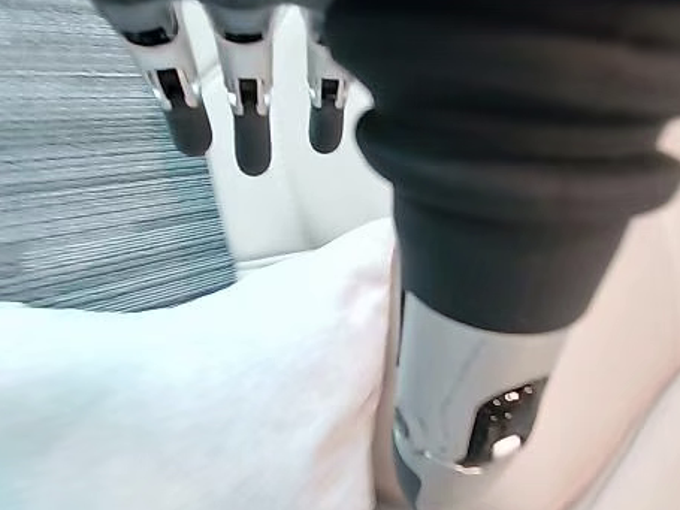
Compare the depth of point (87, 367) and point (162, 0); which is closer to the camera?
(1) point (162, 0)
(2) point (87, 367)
(1) point (162, 0)
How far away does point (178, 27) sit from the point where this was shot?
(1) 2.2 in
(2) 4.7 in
(2) 4.7 in
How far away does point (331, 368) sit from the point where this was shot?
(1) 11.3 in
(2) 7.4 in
(1) 11.3 in
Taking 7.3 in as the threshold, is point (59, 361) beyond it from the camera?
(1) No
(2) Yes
(2) Yes
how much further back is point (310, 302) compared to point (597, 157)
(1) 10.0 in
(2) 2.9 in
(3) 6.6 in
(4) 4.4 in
(1) 10.0 in
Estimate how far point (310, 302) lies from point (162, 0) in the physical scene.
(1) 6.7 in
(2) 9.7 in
(2) 9.7 in
